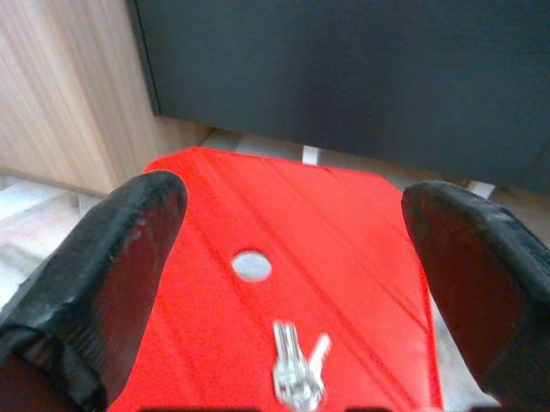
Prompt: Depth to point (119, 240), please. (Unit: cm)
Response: 6.3

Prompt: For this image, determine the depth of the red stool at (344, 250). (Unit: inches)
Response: 10.1

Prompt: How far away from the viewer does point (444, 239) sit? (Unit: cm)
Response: 8.1

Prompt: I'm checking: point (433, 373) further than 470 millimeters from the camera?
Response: no

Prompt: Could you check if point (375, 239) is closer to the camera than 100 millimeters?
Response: no

